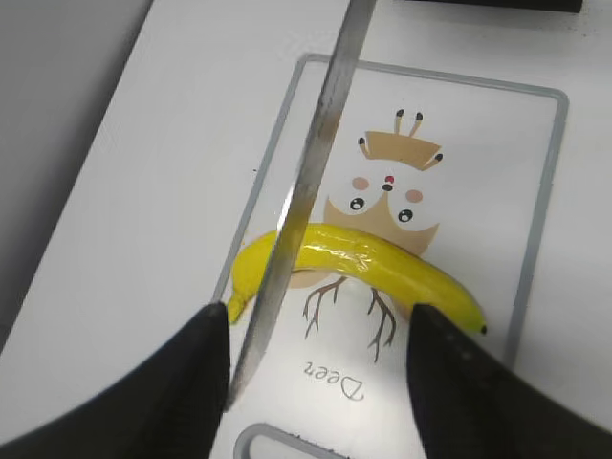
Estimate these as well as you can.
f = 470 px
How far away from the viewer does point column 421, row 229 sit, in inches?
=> 13.9 inches from the camera.
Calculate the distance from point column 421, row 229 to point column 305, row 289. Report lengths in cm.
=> ~9.9 centimetres
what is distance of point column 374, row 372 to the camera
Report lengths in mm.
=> I'd estimate 336 millimetres.
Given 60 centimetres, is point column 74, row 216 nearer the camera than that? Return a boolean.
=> true
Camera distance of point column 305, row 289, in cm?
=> 36.0 centimetres from the camera.
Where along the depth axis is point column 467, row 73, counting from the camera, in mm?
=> I'd estimate 375 millimetres.
